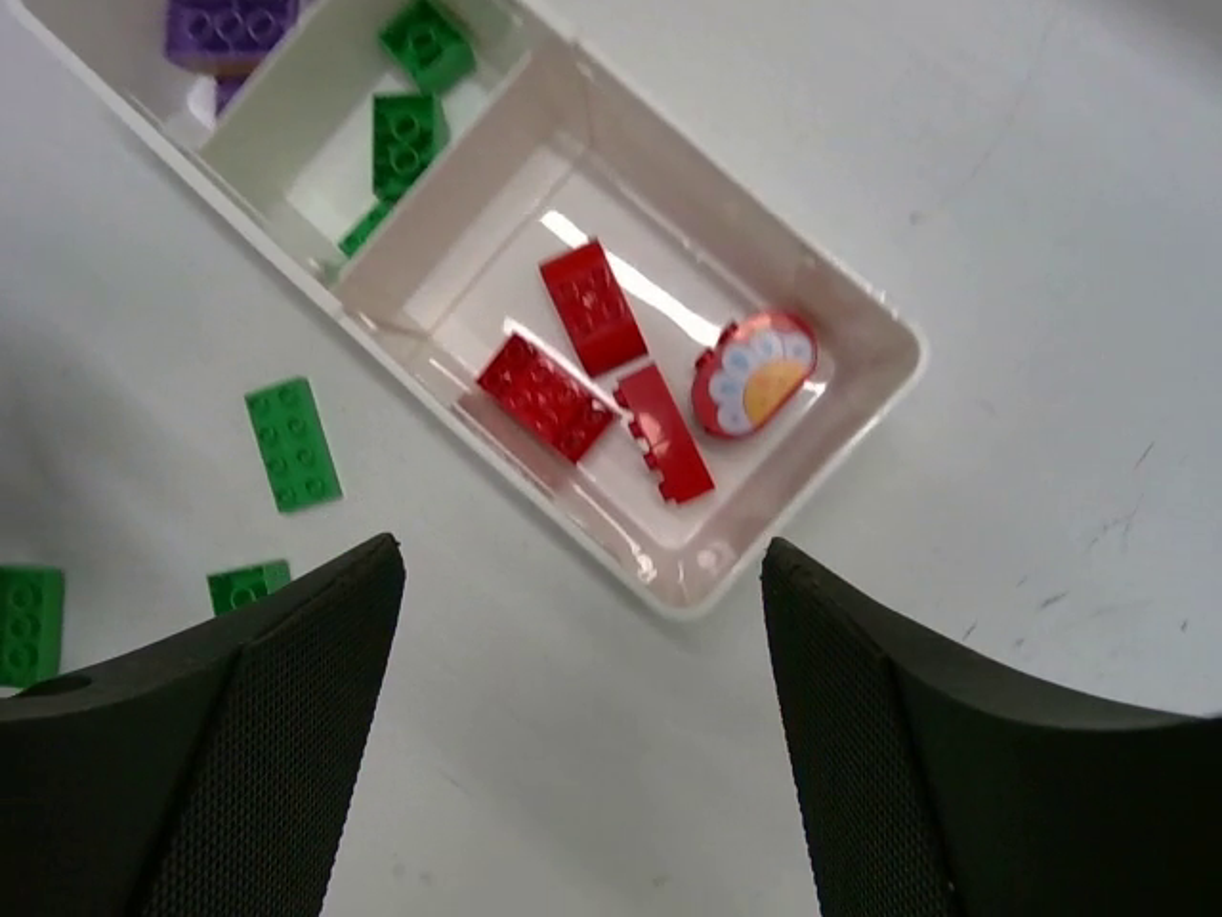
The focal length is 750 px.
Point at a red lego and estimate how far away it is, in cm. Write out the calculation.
Pixel: (592, 304)
Opposite edges: (568, 254), (619, 365)
Span in the image = sqrt((619 - 568)^2 + (365 - 254)^2) = 122 px
Actual span: about 5.8 cm
Depth = focal length * actual span / span in the image = 750 * 5.8 / 122 = 35.7 cm
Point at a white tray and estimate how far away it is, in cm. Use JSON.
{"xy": [562, 157], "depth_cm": 37.0}
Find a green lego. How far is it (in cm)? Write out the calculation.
Pixel: (302, 478)
Opposite edges: (275, 386), (311, 505)
Span in the image = sqrt((311 - 275)^2 + (505 - 386)^2) = 124 px
Actual span: about 6.3 cm
Depth = focal length * actual span / span in the image = 750 * 6.3 / 124 = 38.1 cm
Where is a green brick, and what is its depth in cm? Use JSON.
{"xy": [426, 37], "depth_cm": 35.6}
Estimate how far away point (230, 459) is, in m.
0.391
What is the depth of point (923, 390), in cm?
35.8
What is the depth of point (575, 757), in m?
0.375
